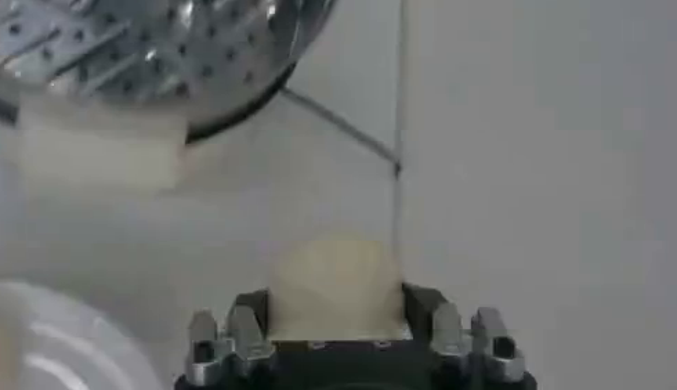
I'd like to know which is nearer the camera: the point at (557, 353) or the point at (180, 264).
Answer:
The point at (180, 264)
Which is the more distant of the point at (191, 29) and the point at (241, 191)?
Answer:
The point at (241, 191)
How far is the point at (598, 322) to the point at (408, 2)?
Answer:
502 mm
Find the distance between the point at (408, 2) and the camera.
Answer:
618 mm
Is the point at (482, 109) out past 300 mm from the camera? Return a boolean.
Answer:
True
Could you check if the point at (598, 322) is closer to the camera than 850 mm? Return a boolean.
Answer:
True
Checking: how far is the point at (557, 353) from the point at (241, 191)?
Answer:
437 mm
